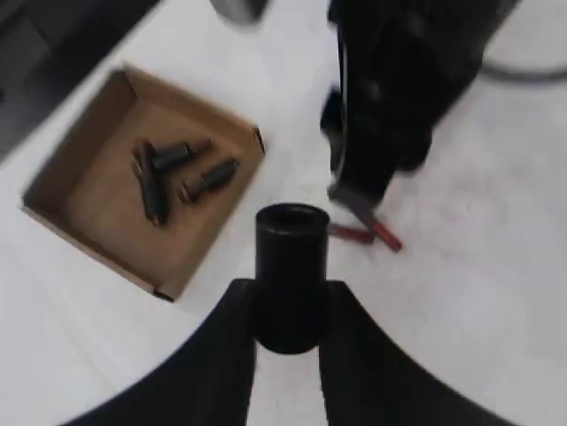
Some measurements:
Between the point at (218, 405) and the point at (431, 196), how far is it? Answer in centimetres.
about 32.5 centimeters
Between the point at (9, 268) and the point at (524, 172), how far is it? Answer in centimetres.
about 45.2 centimeters
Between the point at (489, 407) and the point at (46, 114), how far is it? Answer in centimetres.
about 47.6 centimeters
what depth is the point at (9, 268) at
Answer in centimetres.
about 40.0 centimeters
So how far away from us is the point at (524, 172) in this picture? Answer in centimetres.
about 35.4 centimeters
